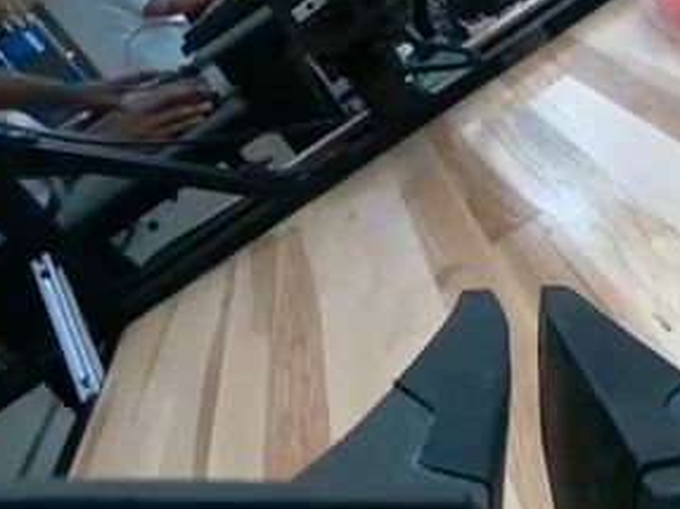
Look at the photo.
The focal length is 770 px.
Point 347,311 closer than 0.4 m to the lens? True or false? false
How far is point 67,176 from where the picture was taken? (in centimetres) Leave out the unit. 75.2
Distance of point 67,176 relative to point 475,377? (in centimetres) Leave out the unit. 73.1
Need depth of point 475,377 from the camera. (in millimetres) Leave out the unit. 78
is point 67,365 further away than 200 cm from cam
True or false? false
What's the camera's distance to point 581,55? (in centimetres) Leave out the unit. 64.6
